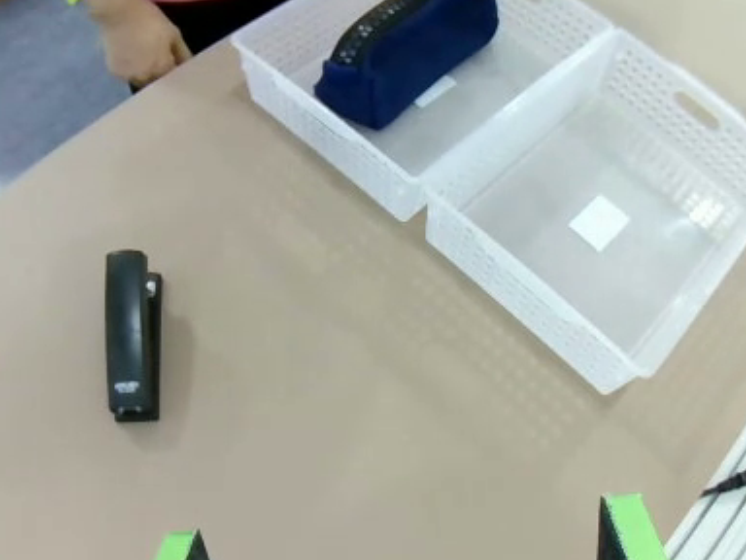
| required jaw opening for the black stapler at [131, 335] (millimetres) | 40 |
| approx. length of the black stapler at [131, 335] (millimetres) | 119 |
| camera-to-black stapler at [131, 335] distance (millimetres) | 471 |
